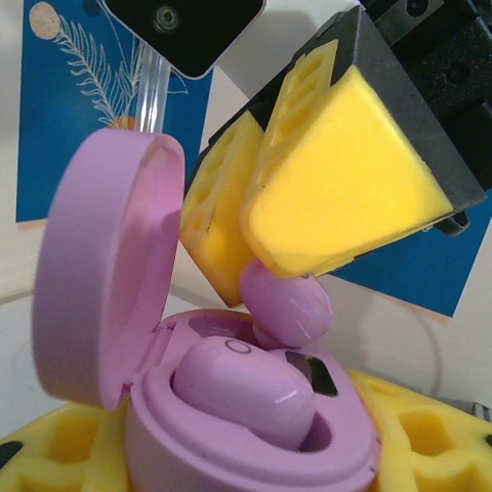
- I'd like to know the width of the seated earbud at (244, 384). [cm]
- 1.3cm
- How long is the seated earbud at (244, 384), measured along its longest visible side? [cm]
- 2.4cm
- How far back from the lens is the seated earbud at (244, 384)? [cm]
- 6.6cm
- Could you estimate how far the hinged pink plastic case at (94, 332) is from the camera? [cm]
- 6.2cm
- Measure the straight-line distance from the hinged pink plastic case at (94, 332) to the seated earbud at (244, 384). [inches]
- 1.0in
